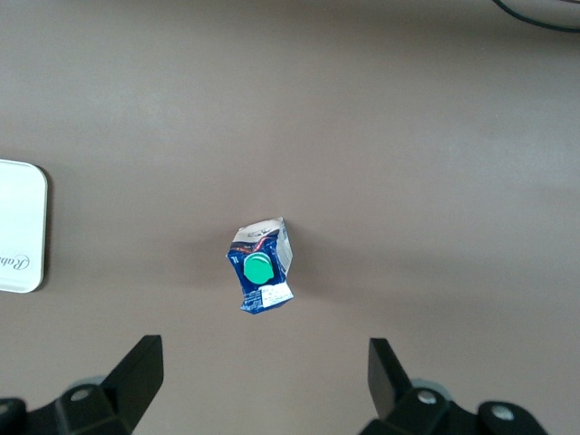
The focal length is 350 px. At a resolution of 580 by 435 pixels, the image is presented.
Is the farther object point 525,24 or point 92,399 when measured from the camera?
point 525,24

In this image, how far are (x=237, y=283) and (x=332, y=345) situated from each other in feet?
0.640

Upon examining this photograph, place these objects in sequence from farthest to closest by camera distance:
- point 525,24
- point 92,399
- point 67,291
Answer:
point 67,291
point 525,24
point 92,399

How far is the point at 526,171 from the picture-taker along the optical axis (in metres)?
0.561

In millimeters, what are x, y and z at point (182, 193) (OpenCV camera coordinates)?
(-180, -42, 574)

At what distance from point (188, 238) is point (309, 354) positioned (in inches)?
11.30

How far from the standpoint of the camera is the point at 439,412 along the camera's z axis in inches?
3.86

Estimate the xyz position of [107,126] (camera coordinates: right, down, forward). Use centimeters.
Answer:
(-29.8, -14.9, 56.1)

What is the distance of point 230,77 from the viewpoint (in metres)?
0.548

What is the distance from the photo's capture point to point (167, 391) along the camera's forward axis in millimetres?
621

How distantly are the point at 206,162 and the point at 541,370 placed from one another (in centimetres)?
67.4

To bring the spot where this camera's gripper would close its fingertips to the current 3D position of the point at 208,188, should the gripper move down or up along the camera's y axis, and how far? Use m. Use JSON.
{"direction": "up", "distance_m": 0.109}

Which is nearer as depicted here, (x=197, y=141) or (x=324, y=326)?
(x=197, y=141)

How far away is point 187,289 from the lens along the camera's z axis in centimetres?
59.5

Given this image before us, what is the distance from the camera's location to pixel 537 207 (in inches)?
22.37

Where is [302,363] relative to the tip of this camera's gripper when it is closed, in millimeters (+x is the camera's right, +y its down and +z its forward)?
(28, 193, 446)

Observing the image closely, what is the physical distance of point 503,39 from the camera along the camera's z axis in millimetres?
536

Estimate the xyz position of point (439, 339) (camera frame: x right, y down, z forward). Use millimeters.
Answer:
(254, 207, 600)

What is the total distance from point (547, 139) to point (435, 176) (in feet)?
0.613

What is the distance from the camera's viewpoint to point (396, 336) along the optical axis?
0.600 meters

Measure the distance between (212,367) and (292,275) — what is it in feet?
0.716

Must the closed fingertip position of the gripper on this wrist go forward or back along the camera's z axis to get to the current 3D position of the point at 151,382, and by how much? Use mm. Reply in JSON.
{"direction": "back", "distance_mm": 24}

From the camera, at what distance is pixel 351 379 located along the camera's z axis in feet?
2.007

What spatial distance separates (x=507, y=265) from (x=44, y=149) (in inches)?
31.04

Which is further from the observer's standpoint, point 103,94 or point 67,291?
point 67,291

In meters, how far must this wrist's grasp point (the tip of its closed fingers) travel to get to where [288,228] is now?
0.417

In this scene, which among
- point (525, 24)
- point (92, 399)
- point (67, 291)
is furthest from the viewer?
point (67, 291)
